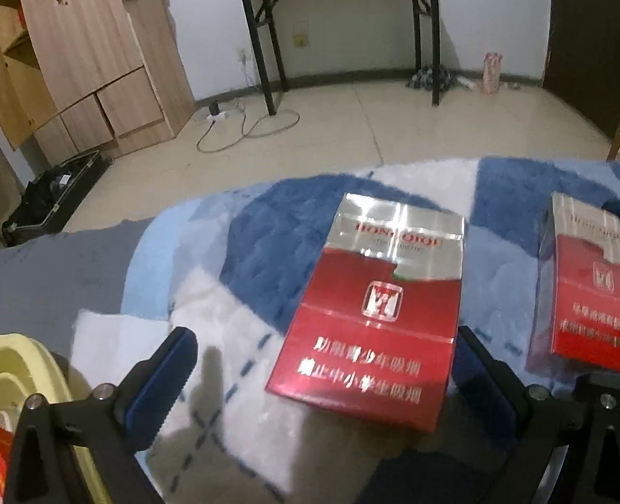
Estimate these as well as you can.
the spot at pixel 445,314 z distance from camera: 9.8 centimetres.
depth reading for the spot at pixel 448,26: 125.2 centimetres.
estimated depth of the spot at pixel 341,483: 8.3 centimetres.
